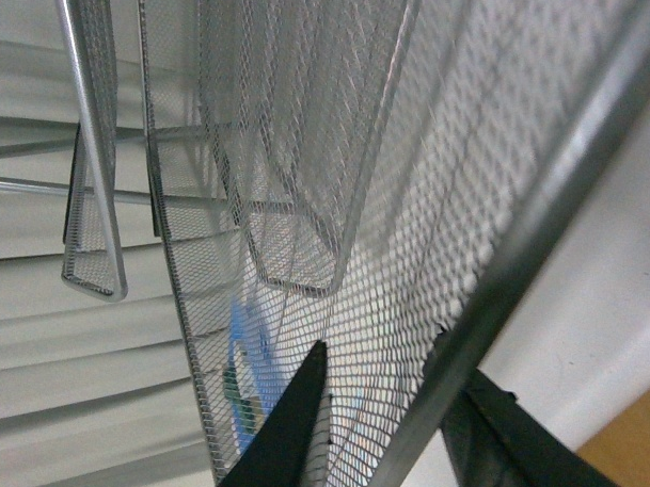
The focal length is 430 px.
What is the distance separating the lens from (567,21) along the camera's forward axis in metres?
0.150

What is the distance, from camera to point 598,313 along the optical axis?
14.7 centimetres

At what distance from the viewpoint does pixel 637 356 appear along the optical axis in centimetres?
13.6

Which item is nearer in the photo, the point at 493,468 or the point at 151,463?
the point at 493,468

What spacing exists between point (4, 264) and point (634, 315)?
0.623 meters

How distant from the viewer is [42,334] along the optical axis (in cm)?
61.4

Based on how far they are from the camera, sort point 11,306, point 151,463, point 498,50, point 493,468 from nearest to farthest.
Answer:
point 493,468
point 498,50
point 11,306
point 151,463

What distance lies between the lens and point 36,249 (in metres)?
0.513

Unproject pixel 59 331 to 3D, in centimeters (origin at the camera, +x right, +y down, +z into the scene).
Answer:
(-39.5, 13.2, 62.5)

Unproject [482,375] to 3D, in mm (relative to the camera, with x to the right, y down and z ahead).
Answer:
(31, 26, 82)

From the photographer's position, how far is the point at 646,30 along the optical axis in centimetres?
12.7

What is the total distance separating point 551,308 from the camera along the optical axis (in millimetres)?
164

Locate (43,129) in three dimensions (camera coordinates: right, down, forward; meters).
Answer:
(-0.291, -0.118, 0.437)

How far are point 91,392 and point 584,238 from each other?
0.808m

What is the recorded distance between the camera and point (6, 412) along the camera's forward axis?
678 mm

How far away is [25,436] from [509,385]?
863 millimetres

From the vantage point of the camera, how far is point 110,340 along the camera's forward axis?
26.56 inches

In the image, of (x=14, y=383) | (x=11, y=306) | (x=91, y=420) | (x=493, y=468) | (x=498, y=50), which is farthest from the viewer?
(x=91, y=420)

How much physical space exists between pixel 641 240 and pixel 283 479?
0.133 meters

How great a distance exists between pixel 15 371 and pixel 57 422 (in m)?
0.158

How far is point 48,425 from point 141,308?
311 millimetres

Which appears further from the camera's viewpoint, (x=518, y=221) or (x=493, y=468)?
(x=518, y=221)

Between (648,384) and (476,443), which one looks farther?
(648,384)
